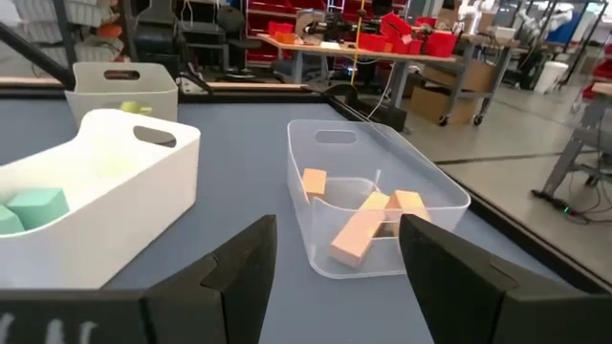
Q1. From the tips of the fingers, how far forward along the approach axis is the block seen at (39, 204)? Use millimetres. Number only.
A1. 136

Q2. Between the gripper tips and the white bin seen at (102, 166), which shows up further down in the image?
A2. the gripper tips

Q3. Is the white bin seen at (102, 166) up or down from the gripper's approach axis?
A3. down

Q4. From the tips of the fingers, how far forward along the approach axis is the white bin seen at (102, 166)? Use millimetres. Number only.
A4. 235

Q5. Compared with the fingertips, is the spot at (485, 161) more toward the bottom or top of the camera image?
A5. top

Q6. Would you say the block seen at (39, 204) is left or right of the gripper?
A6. left

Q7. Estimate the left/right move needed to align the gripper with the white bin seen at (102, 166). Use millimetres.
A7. left: 244

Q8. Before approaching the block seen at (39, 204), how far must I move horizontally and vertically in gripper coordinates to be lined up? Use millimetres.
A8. left: 237 and down: 60

